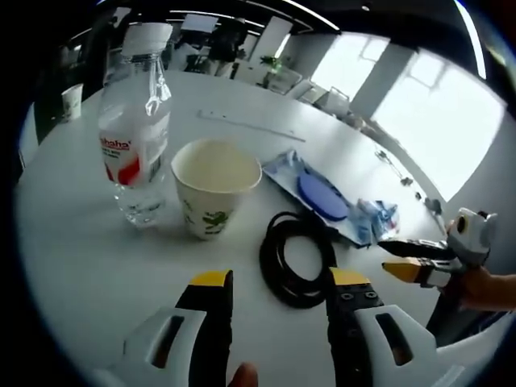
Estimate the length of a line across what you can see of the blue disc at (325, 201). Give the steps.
Actual size ≈ 10.6 cm
Opposite edges: (296, 181), (347, 216)
Size in pixels = √((347 - 296)² + (216 - 181)²) = 62 px
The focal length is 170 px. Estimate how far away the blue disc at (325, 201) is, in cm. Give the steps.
Depth = focal length × actual size / size in pixels = 170 × 10.6 / 62 = 29.1 cm
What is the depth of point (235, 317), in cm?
12.5
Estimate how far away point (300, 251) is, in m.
0.205
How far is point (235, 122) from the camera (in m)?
0.370
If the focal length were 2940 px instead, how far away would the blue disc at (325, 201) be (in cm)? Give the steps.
Depth = focal length × actual size / size in pixels = 2940 × 10.6 / 62 = 502.6 cm
